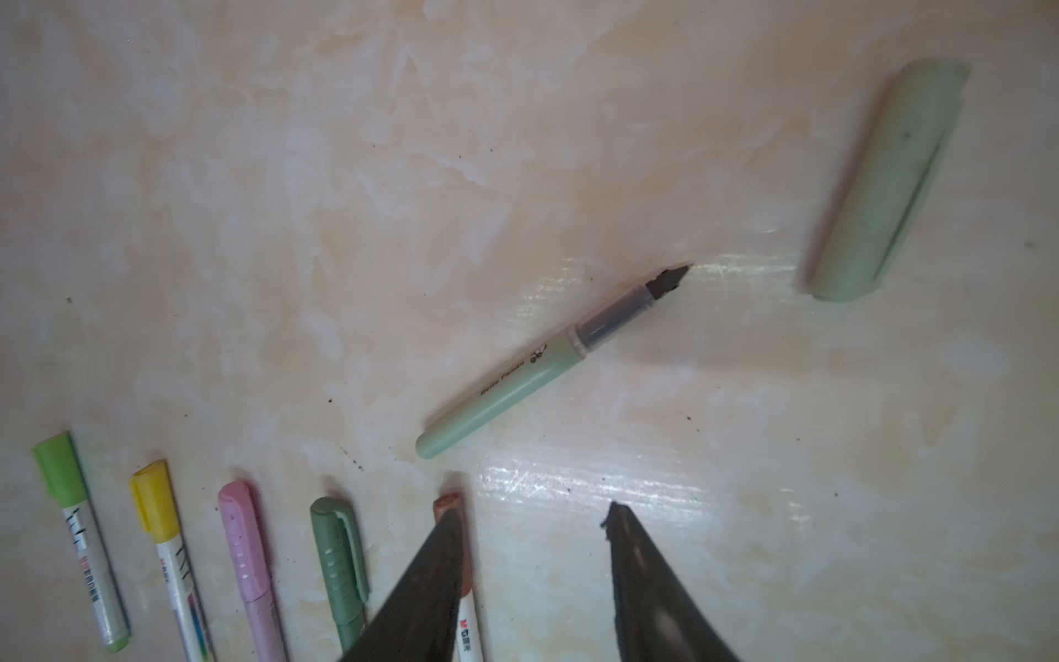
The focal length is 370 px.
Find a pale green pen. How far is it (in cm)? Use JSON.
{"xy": [515, 384], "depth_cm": 13.5}
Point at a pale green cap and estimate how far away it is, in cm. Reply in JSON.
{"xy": [888, 183], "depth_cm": 9.8}
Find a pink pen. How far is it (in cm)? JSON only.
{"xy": [247, 568], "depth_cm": 18.9}
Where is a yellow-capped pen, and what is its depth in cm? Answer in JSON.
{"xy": [171, 556], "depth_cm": 20.9}
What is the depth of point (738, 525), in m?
0.133
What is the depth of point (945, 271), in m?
0.105
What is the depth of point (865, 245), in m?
0.102
